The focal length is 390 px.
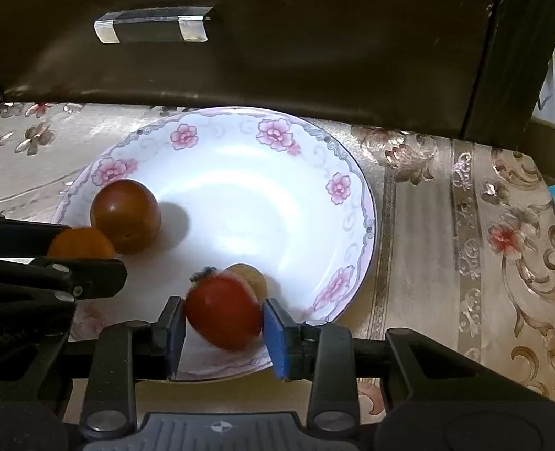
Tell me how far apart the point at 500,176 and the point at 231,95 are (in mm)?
204

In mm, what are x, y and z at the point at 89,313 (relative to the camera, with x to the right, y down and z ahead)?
(-93, 45, 175)

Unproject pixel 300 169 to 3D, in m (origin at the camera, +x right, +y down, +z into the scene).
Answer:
(0.014, -0.033, 0.233)

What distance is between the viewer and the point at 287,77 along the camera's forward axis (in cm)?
25.5

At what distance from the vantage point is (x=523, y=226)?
0.705ft

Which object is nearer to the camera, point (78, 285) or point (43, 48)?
point (78, 285)

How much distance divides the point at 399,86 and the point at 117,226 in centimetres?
19.6

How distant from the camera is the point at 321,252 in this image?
201 mm

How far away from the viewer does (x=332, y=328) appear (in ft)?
0.313

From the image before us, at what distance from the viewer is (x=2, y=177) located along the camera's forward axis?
0.267 m

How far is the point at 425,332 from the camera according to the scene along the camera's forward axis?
18.2 cm

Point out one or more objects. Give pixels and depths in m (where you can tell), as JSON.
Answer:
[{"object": "orange fruit", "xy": [80, 244], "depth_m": 0.163}, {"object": "clear handle", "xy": [152, 24]}, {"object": "dark red tomato", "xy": [126, 216], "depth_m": 0.190}, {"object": "small tan fruit", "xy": [253, 276]}]

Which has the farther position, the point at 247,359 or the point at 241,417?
the point at 247,359

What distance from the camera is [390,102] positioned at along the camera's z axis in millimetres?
248

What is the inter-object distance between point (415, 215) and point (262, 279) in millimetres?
104

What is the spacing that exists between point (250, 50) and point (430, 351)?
227mm

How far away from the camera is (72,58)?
0.278 m

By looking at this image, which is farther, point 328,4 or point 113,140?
point 113,140
